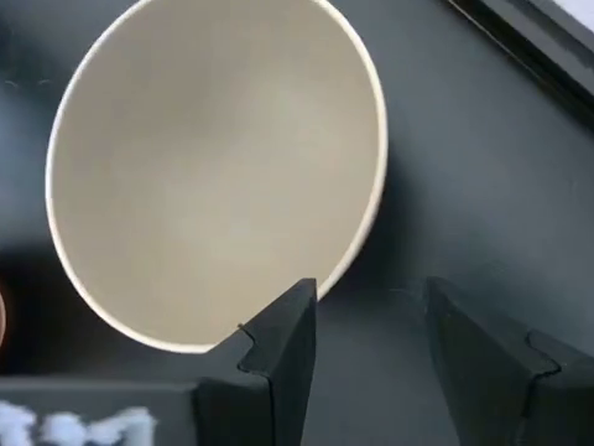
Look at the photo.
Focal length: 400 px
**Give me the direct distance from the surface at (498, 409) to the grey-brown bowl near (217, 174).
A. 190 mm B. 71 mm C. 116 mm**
A

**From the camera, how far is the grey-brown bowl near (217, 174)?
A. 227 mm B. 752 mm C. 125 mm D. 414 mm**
A

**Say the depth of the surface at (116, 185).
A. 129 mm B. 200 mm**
B

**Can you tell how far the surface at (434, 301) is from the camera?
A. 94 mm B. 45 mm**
A

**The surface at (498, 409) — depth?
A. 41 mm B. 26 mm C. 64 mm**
C

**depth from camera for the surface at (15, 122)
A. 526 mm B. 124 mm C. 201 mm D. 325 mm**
D

